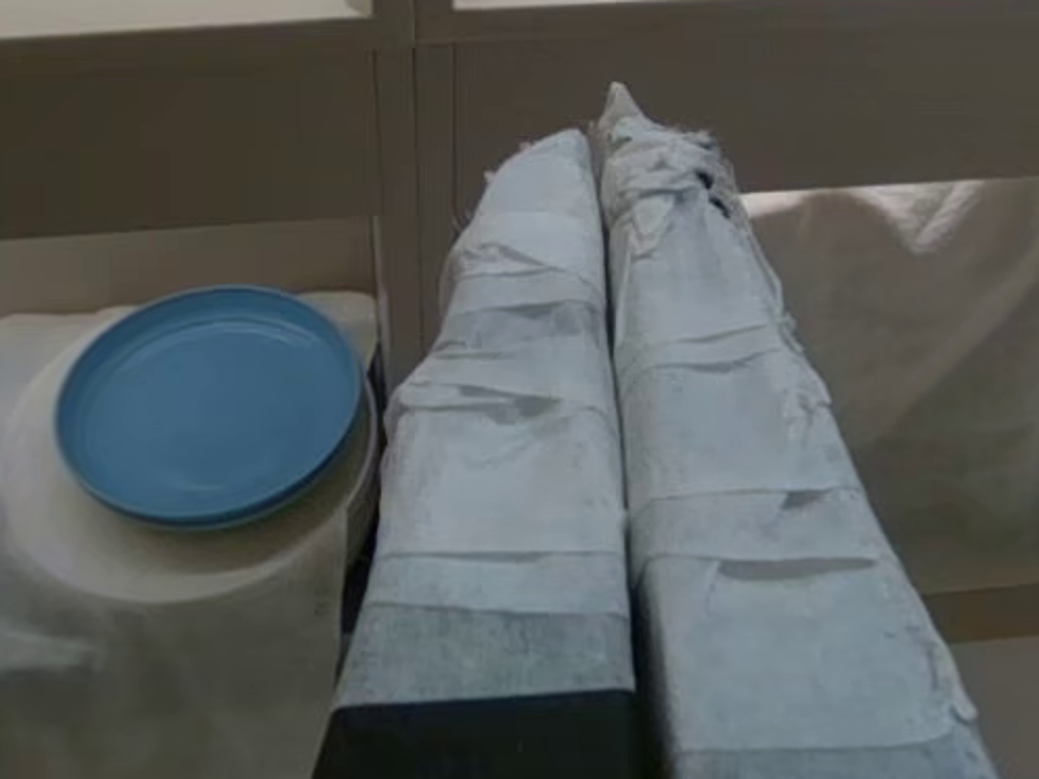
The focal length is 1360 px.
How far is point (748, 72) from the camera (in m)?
0.518
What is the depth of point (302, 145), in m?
0.526
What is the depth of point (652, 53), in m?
0.508
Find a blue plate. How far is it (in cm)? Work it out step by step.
Pixel: (206, 407)
Endpoints: (76, 475), (347, 339)
Apparent span = sqrt((347 - 76)^2 + (475 - 339)^2) = 303 px
True span: about 18.8 cm
Depth = focal length * true span / apparent span = 1360 * 18.8 / 303 = 84.4 cm
